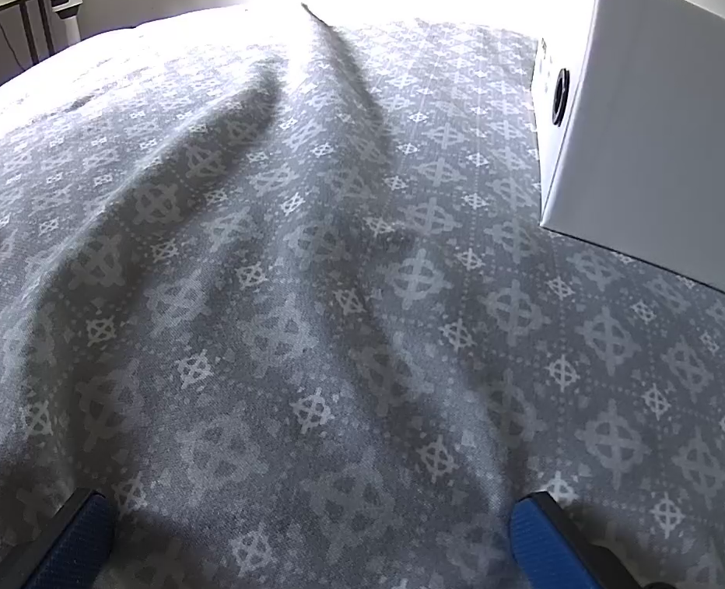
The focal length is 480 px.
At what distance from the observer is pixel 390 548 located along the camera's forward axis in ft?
0.300

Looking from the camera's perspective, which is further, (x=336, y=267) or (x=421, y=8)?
(x=421, y=8)

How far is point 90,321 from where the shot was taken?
0.415 feet

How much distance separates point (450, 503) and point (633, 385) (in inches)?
2.73

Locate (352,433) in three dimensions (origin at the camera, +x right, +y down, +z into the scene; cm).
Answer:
(-0.2, 3.3, 11.0)

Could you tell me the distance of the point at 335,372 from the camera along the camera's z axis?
12.2cm

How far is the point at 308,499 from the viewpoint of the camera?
98mm

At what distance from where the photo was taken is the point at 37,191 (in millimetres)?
183

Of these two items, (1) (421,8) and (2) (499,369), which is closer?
(2) (499,369)

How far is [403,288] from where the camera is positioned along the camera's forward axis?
147mm

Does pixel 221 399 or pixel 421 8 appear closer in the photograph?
pixel 221 399

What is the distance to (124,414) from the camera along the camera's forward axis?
0.110 m

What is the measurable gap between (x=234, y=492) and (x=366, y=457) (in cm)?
3.1

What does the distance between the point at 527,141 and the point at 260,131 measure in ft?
0.444

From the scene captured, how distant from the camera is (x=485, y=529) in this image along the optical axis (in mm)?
95

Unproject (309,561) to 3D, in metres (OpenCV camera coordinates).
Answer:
(-0.010, 0.055, 0.088)

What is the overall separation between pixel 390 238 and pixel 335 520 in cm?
9.8

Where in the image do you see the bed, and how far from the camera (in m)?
(275, 345), 0.127 m
